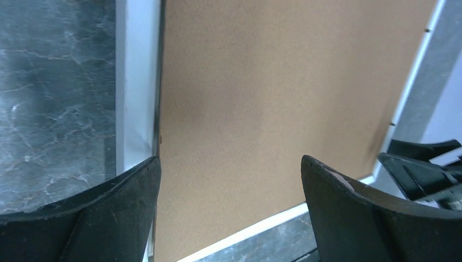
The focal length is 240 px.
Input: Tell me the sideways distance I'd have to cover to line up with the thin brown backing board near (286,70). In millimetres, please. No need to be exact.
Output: The side offset from the fingertips to the thin brown backing board near (286,70) works out to 51 mm to the right.
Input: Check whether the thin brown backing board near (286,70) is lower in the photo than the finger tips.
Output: No.
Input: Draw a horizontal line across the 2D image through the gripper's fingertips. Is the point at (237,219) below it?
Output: Yes.
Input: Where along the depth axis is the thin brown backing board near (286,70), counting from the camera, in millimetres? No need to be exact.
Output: In camera coordinates, the thin brown backing board near (286,70) has a depth of 221 mm.
